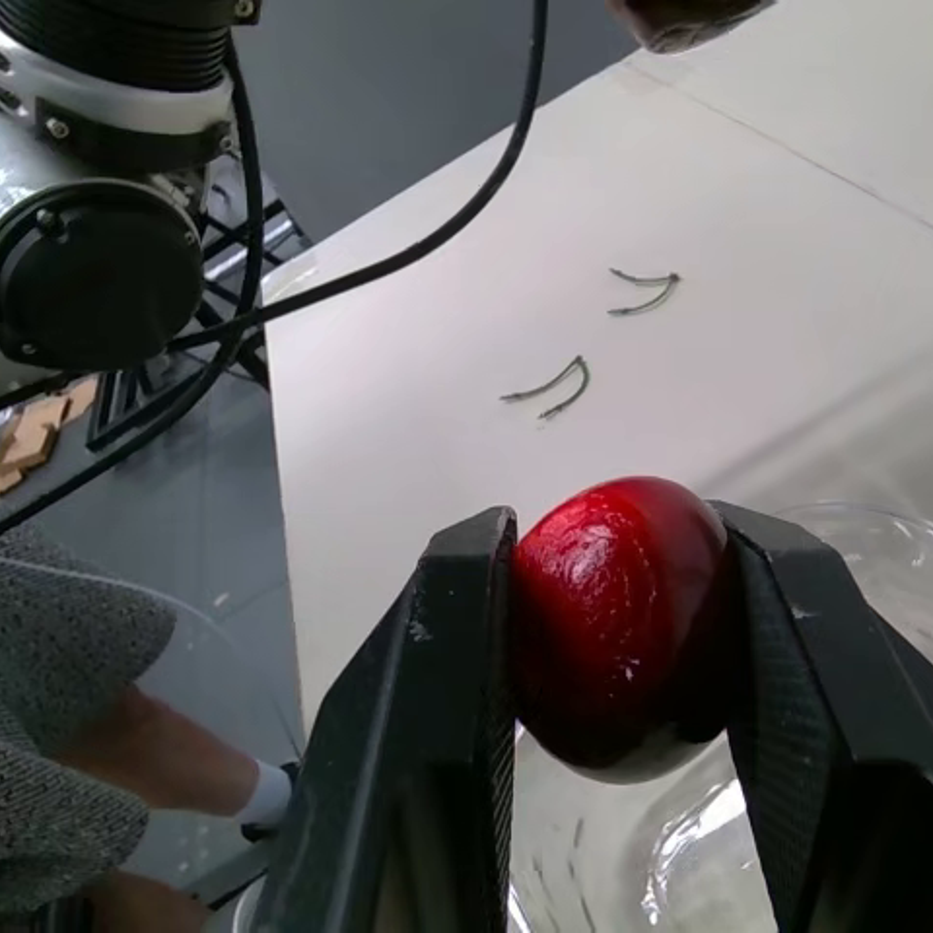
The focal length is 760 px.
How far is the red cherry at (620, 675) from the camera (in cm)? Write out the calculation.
True size ≈ 3.3 cm
Edge pixels: (613, 782), (633, 479)
Apparent size = √((633 − 613)² + (782 − 479)²) = 304 px
Distance = focal length × true size ÷ apparent size = 760 × 3.3 ÷ 304 = 8.2 cm
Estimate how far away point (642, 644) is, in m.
0.075
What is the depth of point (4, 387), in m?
0.248
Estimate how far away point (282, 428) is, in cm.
53.6
